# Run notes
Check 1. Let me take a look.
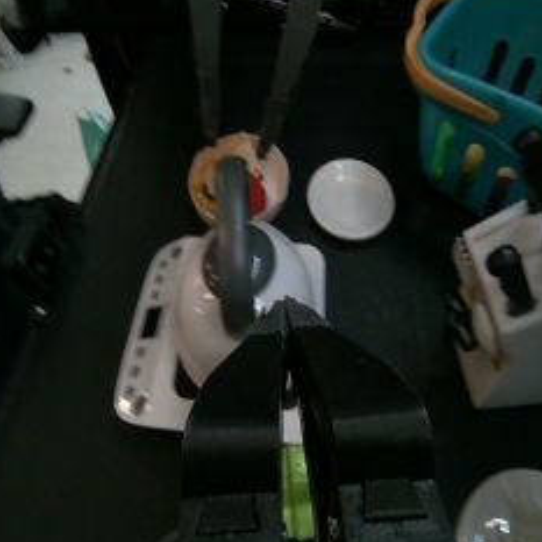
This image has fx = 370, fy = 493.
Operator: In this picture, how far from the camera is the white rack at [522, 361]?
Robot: 265 millimetres.
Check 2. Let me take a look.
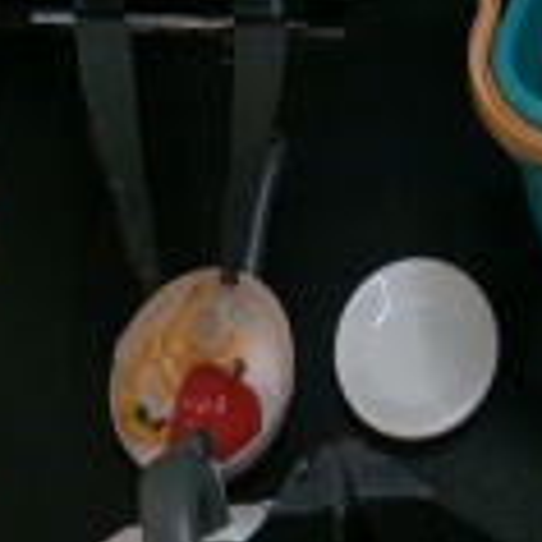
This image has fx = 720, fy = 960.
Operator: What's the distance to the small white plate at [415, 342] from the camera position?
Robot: 455 millimetres.
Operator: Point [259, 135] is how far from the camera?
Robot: 316 millimetres.
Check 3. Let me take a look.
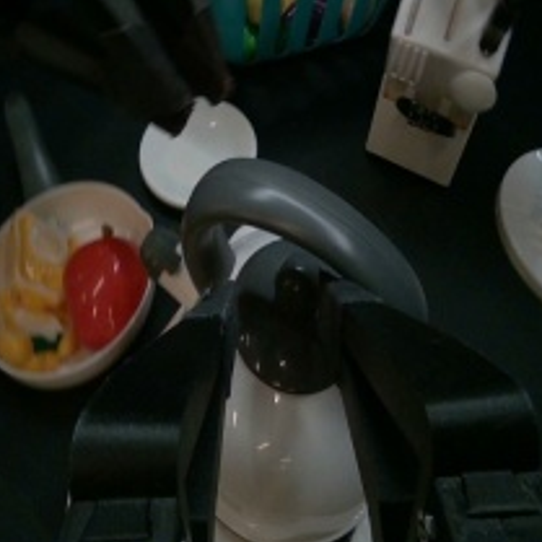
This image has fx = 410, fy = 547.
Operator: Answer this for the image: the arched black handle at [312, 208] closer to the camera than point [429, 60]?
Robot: Yes.
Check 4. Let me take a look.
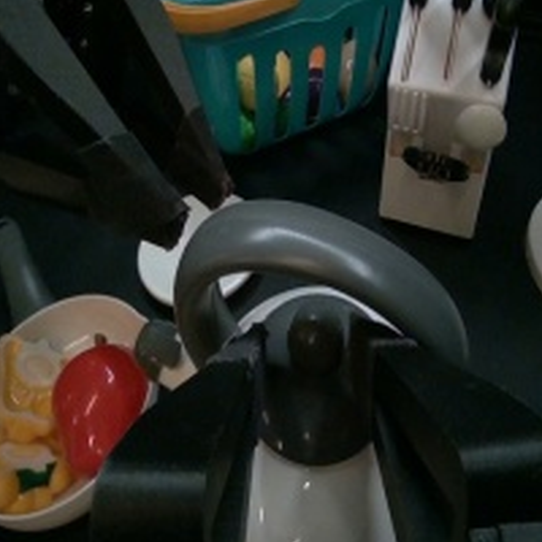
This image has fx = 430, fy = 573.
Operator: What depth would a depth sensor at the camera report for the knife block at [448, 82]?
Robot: 265 millimetres.
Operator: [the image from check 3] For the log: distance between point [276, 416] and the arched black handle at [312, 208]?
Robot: 77 millimetres.
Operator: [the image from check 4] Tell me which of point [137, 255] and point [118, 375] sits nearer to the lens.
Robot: Point [118, 375].
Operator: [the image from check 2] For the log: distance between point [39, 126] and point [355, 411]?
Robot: 398 millimetres.
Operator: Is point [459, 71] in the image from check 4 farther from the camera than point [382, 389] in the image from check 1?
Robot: Yes.
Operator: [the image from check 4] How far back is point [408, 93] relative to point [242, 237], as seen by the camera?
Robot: 149 millimetres.
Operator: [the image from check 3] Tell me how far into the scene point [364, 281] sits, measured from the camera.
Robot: 130 millimetres.
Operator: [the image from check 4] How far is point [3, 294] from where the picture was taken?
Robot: 368 millimetres.
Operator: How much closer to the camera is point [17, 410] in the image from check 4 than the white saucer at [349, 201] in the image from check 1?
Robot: 182 millimetres.
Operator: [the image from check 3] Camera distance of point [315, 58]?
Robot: 433 millimetres.
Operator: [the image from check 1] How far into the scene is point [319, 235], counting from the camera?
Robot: 427 millimetres.
